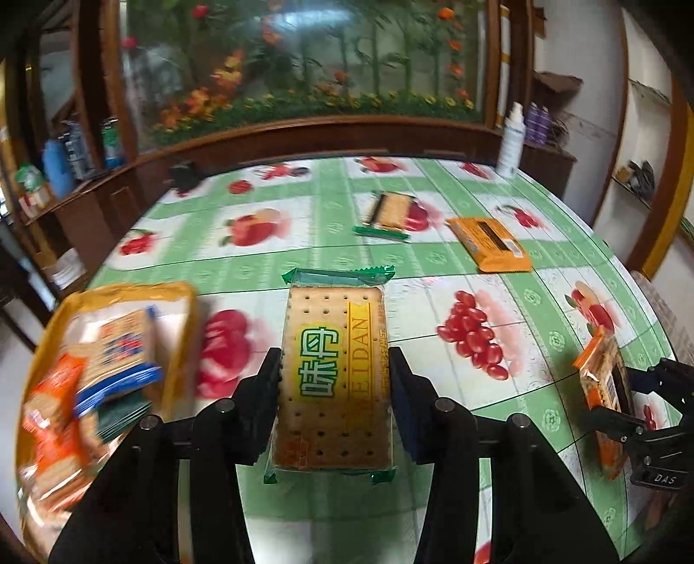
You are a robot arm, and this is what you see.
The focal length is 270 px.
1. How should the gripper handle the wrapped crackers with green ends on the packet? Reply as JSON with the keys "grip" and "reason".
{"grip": "Hold it gently by both sides with light, even pressure", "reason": "The crackers are brittle and could crumble inside the thin wrapper"}
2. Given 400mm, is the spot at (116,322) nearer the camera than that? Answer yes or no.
yes
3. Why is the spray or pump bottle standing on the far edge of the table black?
It isn't black; it's white.
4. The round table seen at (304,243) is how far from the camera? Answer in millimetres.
about 297mm
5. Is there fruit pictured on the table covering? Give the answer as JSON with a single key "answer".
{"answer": "yes"}
